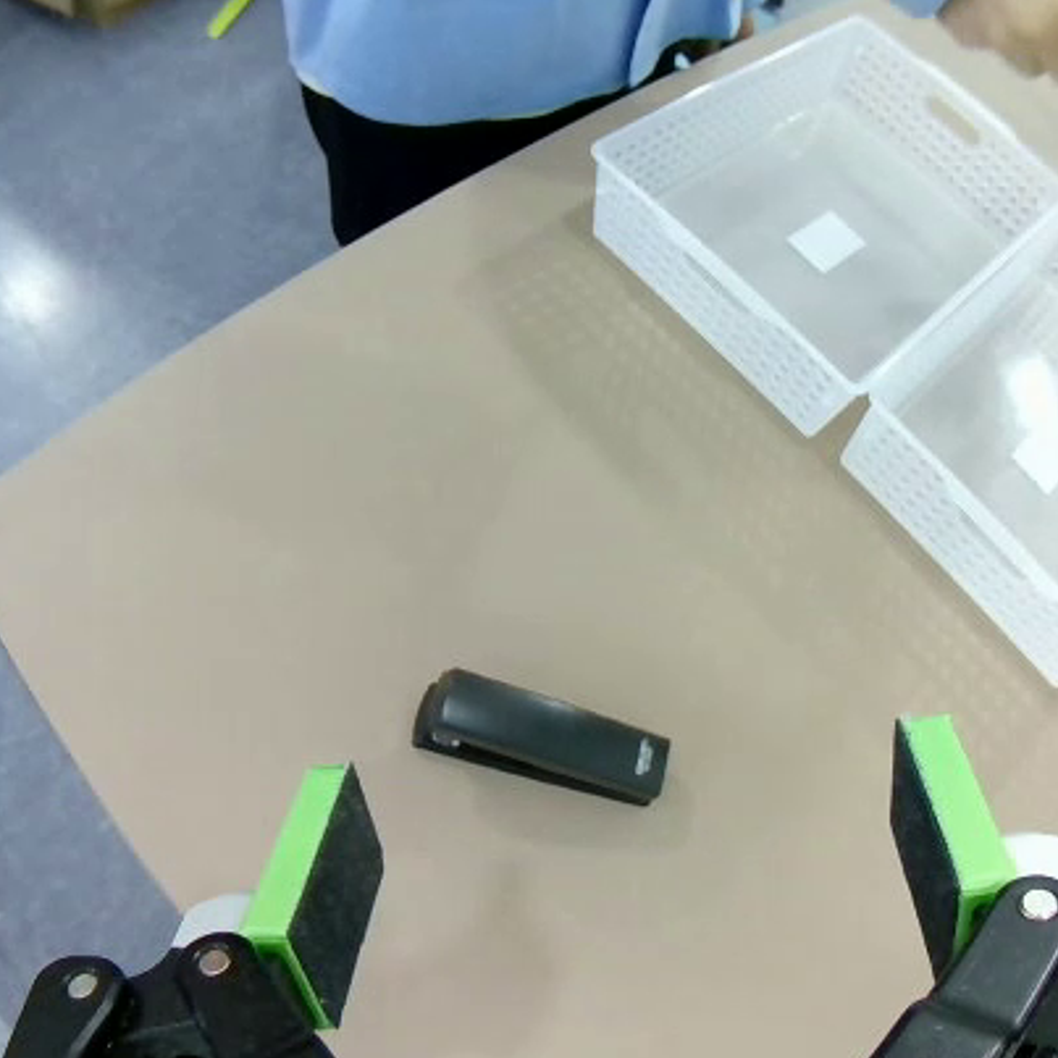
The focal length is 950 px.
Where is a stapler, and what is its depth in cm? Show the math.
Pixel: (542, 741)
Opposite edges: (422, 704), (665, 771)
Apparent size = sqrt((665 - 422)**2 + (771 - 704)**2) = 252 px
Real size ~ 11.7 cm
Depth = focal length * real size / apparent size = 950 * 11.7 / 252 = 44.1 cm
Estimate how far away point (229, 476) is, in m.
0.496
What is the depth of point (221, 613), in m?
0.465
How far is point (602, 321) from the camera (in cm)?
57.0
